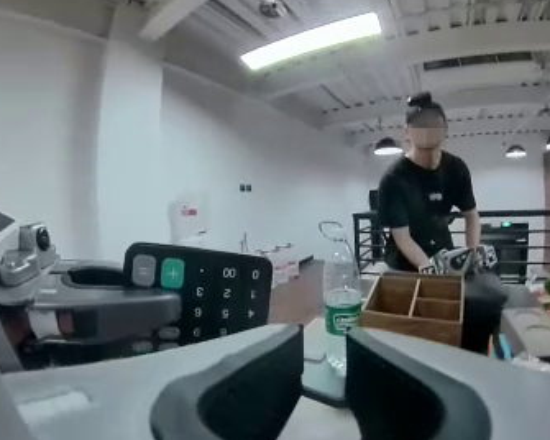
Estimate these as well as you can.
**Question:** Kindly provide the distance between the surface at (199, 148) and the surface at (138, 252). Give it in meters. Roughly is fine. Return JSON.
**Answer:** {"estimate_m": 2.7}

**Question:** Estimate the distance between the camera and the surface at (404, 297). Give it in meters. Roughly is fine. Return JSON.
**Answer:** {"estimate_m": 0.5}

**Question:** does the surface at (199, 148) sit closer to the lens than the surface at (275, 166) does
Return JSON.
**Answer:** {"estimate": true}

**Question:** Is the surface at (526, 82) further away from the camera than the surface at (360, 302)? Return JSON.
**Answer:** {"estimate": true}

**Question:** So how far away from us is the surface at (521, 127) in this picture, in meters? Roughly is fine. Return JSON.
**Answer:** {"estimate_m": 3.3}

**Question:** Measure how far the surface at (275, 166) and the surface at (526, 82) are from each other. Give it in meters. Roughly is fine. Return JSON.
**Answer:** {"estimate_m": 4.3}

